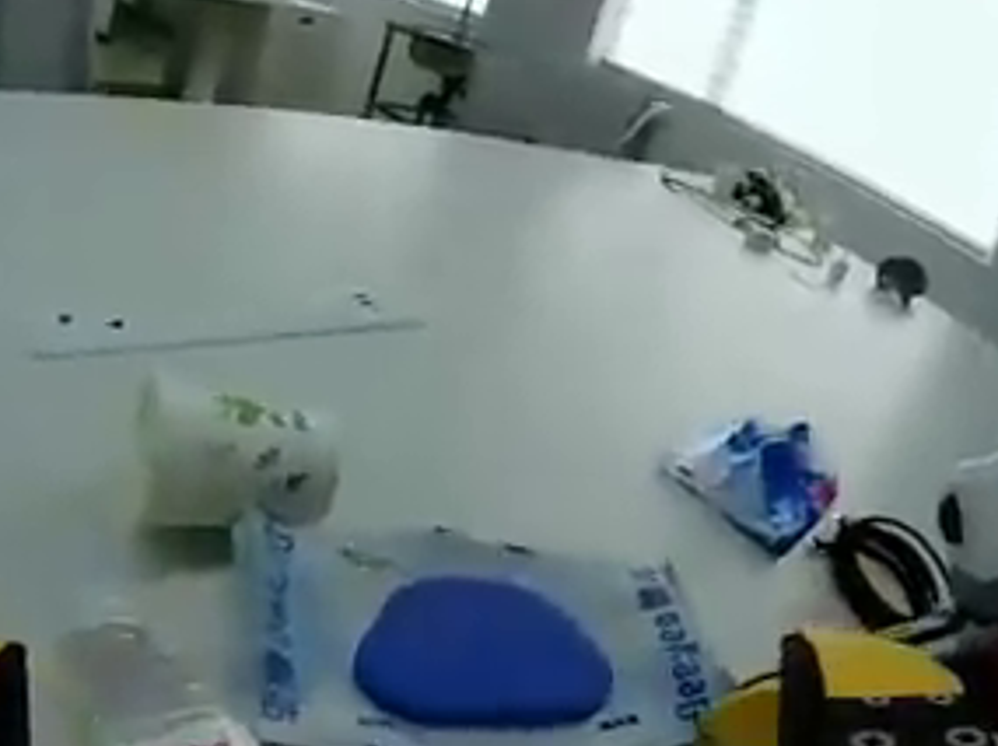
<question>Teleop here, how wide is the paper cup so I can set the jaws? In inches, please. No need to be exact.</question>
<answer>2 inches</answer>
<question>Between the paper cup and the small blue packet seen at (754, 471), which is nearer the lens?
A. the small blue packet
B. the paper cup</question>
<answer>B</answer>
